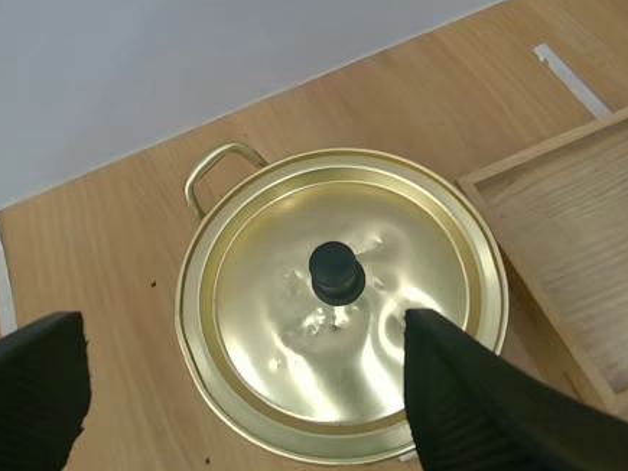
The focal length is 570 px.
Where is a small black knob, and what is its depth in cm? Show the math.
Location: (337, 270)
Opposite edges: (310, 278), (363, 268)
Span in pixels = sqrt((363 - 310)^2 + (278 - 268)^2) = 54 px
Actual span ≈ 2.6 cm
Depth = focal length * actual span / span in pixels = 570 * 2.6 / 54 = 27.4 cm
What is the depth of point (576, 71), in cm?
42.9
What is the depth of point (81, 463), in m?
0.334
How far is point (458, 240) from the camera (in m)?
0.296
